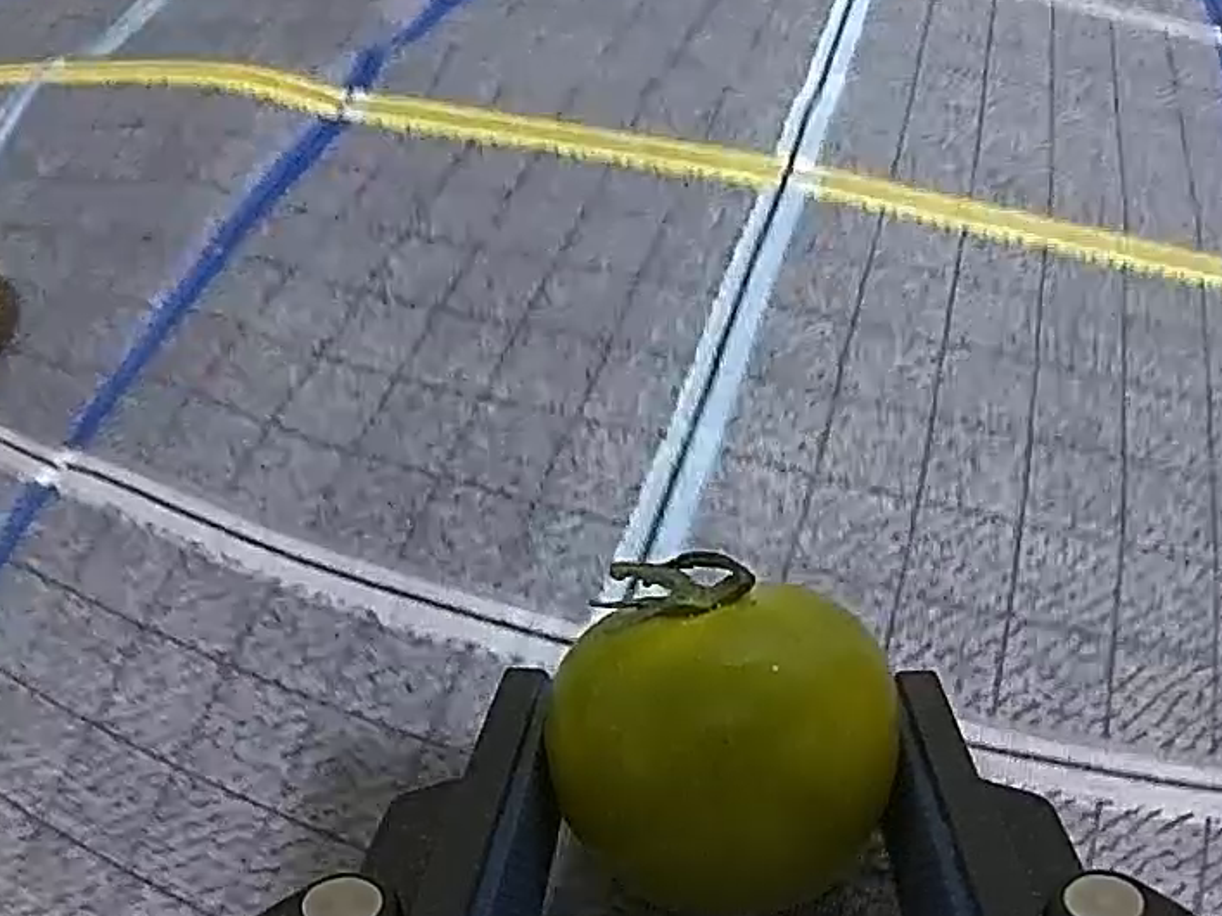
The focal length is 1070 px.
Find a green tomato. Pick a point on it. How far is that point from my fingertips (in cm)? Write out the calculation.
Where the fingertips would meet: at (720, 718), depth ≈ 12.9 cm
Green tomato: at (725, 787), depth ≈ 9.5 cm
Forward = object depth - fingertip depth = 9.5 - 12.9 = -3.4 cm
Right of the fingertips ≈ 0.0 cm
Down from the fingertips ≈ -0.3 cm
Total distance = √(forward² + right² + down²) = √((-3.4)² + 0.0² + (-0.3)²) = 3.4 cm
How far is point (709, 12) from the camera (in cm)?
25.4
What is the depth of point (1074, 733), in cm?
13.3
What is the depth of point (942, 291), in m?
0.19
